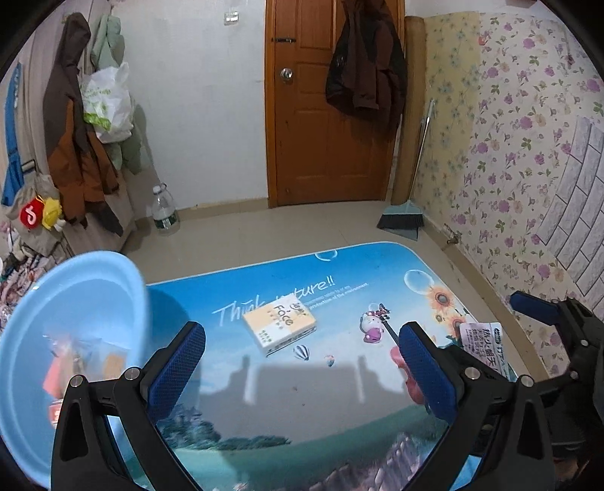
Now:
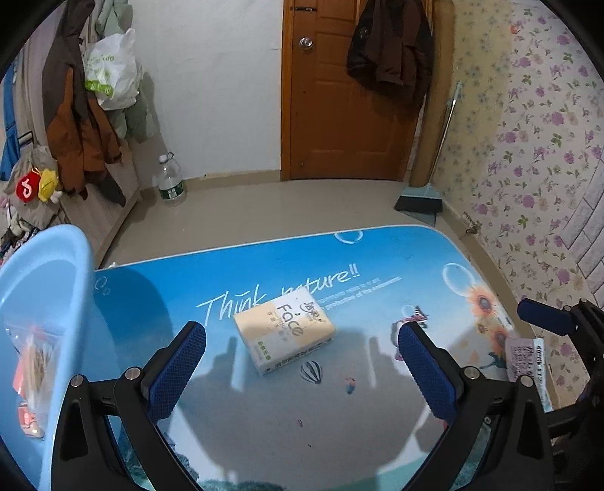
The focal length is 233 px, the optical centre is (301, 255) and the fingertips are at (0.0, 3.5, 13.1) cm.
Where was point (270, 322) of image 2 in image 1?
[269, 317]
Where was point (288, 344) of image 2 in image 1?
[283, 331]
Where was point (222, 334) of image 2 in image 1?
[233, 330]
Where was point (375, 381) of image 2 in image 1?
[349, 357]
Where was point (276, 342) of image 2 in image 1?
[274, 329]
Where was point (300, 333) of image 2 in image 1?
[291, 323]
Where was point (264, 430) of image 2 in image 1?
[269, 394]
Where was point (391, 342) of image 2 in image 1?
[360, 330]
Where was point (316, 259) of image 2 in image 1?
[300, 274]
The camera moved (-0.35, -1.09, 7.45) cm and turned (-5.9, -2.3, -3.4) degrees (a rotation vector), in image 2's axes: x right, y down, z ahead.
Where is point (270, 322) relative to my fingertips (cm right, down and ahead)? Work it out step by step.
In image 1: (269, 317)
Lens distortion: small
Corrected for the turn = (269, 317) rotated by (5.9, 2.3, 3.4) degrees = (276, 290)
Disparity in y = 290 - 322 = -32 px
Pixels from centre = 290 - 255 = 35 px
Depth = (focal length * move down - pixels from centre * move ahead) / disparity = (233 * (-1.09) - 35 * 7.45) / (-32) = (-253.97 - 260.75) / (-32) = -514.72 / (-32) = 16.1 cm
Right of the camera ≈ -2.2 cm
Down from the camera ≈ 4.8 cm
Offset = (right, down, depth) - fingertips = (-2.2, 4.8, 16.1) - (0.0, 3.5, 13.1) = (-2.2, 1.3, 3.0) cm
Would closing now pinch that exact spot? no
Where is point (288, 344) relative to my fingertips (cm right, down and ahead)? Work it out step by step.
In image 1: (283, 331)
Lens distortion: small
Corrected for the turn = (283, 331) rotated by (5.9, 2.3, 3.4) degrees = (289, 304)
Disparity in y = 304 - 344 = -40 px
Pixels from centre = 304 - 255 = 49 px
Depth = (focal length * move down - pixels from centre * move ahead) / disparity = (233 * (-1.09) - 49 * 7.45) / (-40) = (-253.97 - 365.05) / (-40) = -619.02 / (-40) = 15.5 cm
Right of the camera ≈ -0.9 cm
Down from the camera ≈ 6.3 cm
Offset = (right, down, depth) - fingertips = (-0.9, 6.3, 15.5) - (0.0, 3.5, 13.1) = (-0.9, 2.8, 2.4) cm
Would closing now pinch that exact spot? no
